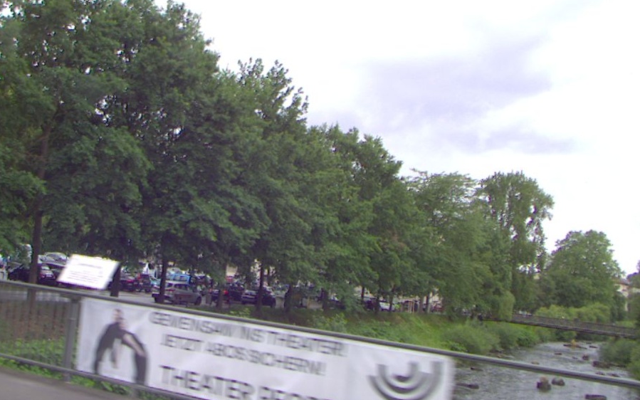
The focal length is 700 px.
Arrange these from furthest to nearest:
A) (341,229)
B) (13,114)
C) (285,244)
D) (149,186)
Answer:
(341,229)
(285,244)
(149,186)
(13,114)

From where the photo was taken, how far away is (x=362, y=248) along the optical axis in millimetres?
52581

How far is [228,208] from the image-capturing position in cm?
3158

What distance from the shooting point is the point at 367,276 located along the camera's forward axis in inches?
2214

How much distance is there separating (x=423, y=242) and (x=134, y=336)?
2679 inches

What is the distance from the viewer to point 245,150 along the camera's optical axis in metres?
35.3

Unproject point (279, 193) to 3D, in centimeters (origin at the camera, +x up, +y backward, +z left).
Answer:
(33, -3676, 214)

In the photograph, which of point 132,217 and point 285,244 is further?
point 285,244

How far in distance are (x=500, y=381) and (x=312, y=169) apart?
132ft

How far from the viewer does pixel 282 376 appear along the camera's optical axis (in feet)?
21.3

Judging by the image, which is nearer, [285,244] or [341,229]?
[285,244]

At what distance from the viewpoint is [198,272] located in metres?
33.7

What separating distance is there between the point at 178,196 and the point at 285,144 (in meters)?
9.76

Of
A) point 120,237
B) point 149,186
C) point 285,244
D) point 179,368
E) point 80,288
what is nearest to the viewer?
point 179,368

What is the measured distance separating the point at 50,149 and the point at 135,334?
23.7m

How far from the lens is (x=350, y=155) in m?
59.4

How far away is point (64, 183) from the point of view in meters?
25.9

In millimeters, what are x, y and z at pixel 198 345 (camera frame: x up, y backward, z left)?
(-1389, -6824, 1189)

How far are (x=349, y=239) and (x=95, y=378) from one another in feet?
152

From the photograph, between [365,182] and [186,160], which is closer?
[186,160]

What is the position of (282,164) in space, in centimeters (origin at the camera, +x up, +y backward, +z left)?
(182, -3837, 206)

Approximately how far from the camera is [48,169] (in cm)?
2505

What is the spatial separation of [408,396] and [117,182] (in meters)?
21.6
